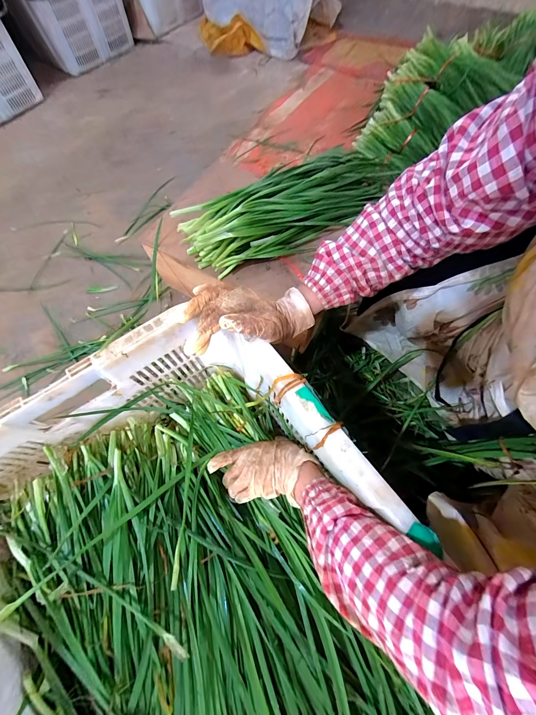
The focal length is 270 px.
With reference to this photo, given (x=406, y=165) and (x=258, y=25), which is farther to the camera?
(x=258, y=25)

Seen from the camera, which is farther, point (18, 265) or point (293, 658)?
point (18, 265)

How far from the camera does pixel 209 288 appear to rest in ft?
1.115

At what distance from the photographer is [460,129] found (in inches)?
9.66

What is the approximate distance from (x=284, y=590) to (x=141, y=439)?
0.294 metres

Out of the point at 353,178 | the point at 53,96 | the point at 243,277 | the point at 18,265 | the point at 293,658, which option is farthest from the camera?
the point at 53,96

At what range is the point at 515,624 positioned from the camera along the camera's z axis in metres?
0.154

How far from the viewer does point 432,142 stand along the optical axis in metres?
0.827

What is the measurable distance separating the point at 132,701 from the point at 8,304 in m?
0.943

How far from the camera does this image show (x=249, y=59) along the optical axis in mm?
1252

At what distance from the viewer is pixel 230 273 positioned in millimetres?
472

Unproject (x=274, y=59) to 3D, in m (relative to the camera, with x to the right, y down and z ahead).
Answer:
(0.030, -1.391, 1.266)

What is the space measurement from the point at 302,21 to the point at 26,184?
1.300 m

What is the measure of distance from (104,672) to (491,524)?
469mm

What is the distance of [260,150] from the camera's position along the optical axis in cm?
100.0

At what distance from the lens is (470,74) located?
73.5 centimetres

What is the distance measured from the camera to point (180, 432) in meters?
0.461

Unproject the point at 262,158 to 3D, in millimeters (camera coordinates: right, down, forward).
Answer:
(-21, -723, 988)

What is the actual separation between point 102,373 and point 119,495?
0.566 ft

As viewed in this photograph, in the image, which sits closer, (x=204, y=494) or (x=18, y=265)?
(x=204, y=494)

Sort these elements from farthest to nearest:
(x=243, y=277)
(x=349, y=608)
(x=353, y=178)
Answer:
(x=353, y=178) → (x=243, y=277) → (x=349, y=608)

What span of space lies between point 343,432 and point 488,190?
0.243 metres

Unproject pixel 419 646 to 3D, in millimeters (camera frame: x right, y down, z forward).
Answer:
(99, 190, 178)
